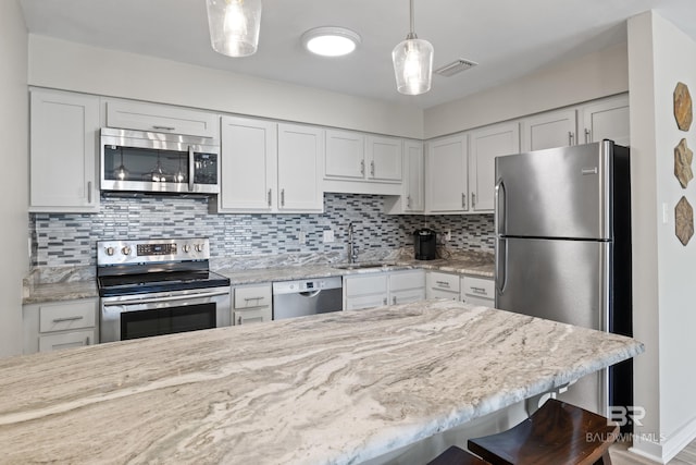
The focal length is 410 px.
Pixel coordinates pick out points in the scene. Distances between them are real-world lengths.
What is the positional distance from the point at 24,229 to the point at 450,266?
9.90ft

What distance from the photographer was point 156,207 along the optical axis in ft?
10.0

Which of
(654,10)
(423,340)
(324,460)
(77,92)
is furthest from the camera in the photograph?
(77,92)

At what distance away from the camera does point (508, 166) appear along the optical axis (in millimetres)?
2727

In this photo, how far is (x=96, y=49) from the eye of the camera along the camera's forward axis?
8.64 ft

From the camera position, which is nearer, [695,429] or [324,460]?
[324,460]

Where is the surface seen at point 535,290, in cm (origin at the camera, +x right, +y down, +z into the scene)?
(116, 36, 254)

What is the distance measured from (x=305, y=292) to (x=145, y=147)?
149 centimetres

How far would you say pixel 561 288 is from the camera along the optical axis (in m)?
2.40

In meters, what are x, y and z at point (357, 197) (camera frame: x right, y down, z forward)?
(0.09, -0.35, 4.06)

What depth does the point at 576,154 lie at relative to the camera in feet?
7.69

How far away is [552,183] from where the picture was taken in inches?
96.5

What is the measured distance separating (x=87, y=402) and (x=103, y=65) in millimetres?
2549

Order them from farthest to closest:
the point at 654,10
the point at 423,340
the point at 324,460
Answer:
the point at 654,10 > the point at 423,340 > the point at 324,460

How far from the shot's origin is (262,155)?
10.5ft

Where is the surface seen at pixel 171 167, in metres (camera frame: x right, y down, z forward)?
(-1.21, -0.45, 2.81)

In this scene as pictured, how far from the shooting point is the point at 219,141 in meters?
3.02

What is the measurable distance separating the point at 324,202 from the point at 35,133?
2205mm

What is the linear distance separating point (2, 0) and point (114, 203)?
4.73ft

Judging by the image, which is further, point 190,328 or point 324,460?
point 190,328

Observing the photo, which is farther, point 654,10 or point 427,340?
point 654,10

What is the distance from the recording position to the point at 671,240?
2.27 meters

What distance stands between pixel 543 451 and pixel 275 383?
0.72 m
